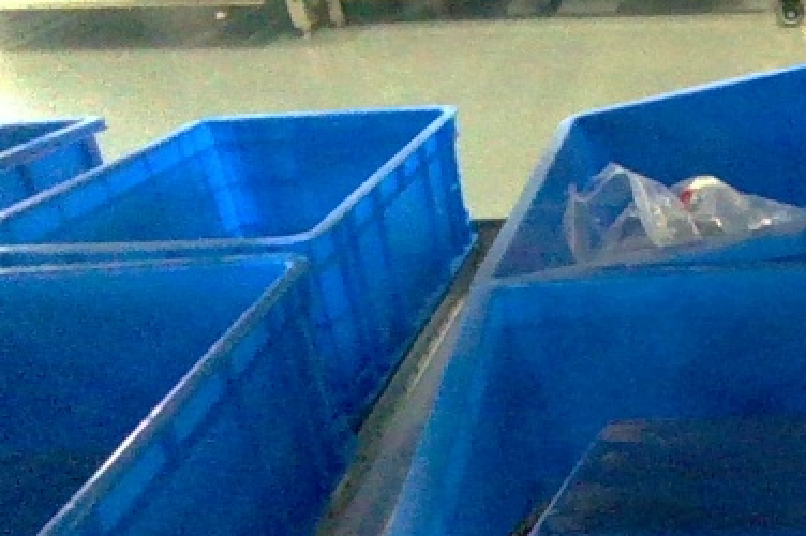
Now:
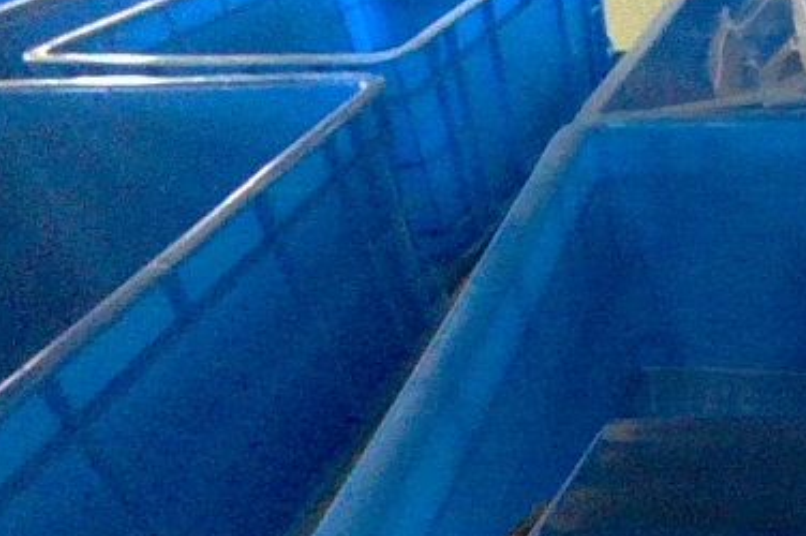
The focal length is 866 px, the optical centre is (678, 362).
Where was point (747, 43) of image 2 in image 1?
[592, 213]
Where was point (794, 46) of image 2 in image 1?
[632, 213]
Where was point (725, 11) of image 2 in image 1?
[573, 188]
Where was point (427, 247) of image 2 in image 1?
[336, 398]
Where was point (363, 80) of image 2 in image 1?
[287, 259]
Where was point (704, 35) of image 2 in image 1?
[559, 208]
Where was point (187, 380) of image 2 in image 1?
[174, 515]
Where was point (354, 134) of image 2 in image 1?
[285, 303]
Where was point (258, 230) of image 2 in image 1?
[223, 385]
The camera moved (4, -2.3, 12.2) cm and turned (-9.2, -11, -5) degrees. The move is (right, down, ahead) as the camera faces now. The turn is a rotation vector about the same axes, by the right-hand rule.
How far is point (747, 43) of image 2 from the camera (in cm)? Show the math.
Match in image 1: (592, 213)
Lens distortion: small
Without the rotation = (592, 213) rotated by (9.2, 11, 5) degrees = (779, 64)
Shift in x = 779 - 747 = 32 px
Pixels from centre = 779 - 678 = 101 px
Depth = (focal length * move right - pixels from centre * move ahead) / shift = (866 * 4 - 101 * 12.2) / 32 = (3464 - 1232.2) / 32 = 2231.8 / 32 = 69.7 cm
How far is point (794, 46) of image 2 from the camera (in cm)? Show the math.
Match in image 1: (632, 213)
Lens distortion: small
Without the rotation = (632, 213) rotated by (9.2, 11, 5) degrees = (821, 66)
Shift in x = 821 - 794 = 27 px
Pixels from centre = 821 - 678 = 143 px
Depth = (focal length * move right - pixels from centre * move ahead) / shift = (866 * 4 - 143 * 12.2) / 27 = (3464 - 1744.6) / 27 = 1719.4 / 27 = 63.7 cm
